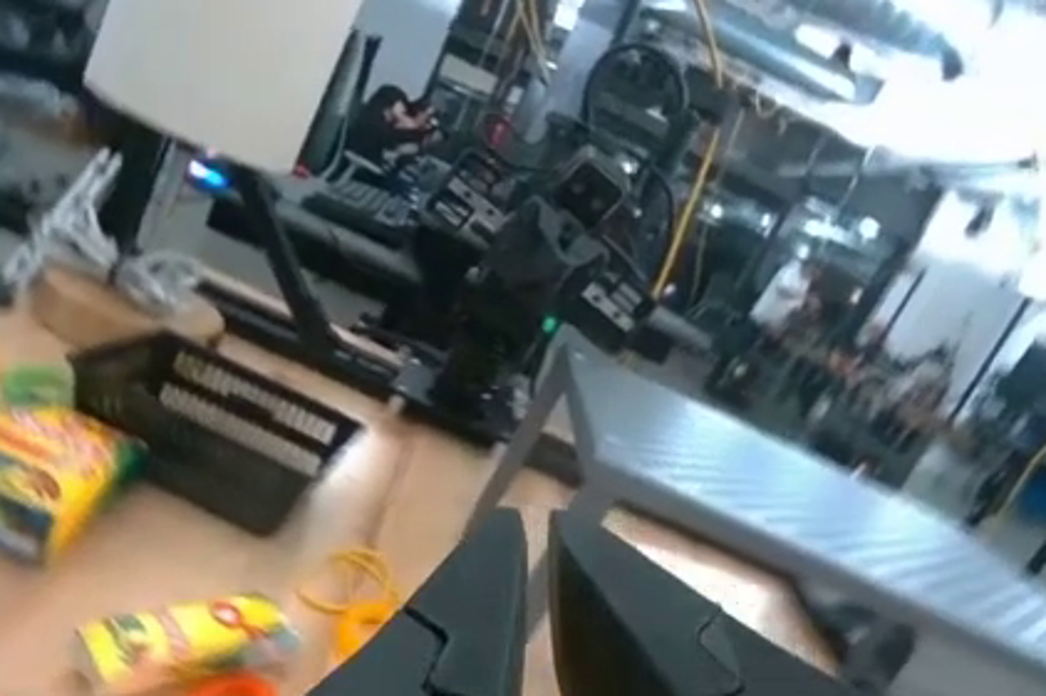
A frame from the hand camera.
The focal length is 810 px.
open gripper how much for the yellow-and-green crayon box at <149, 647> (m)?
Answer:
about 0.028 meters
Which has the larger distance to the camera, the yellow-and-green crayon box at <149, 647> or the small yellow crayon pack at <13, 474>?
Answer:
the small yellow crayon pack
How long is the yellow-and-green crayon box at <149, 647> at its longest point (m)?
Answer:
about 0.093 meters
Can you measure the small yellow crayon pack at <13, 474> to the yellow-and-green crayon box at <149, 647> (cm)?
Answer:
about 11.8 centimeters
